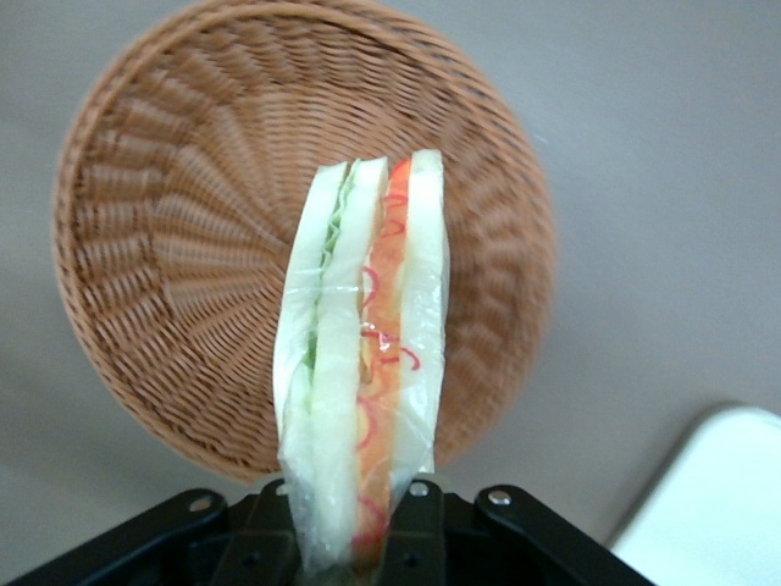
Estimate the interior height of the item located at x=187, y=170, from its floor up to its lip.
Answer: About 0.051 meters
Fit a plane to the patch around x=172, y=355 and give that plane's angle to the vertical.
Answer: About 33 deg
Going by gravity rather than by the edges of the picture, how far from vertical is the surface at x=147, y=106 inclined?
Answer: About 31 deg
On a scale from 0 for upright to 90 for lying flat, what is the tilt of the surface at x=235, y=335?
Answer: About 85 deg
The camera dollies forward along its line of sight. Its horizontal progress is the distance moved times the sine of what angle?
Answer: About 15 deg
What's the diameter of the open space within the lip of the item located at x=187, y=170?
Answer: About 0.268 meters
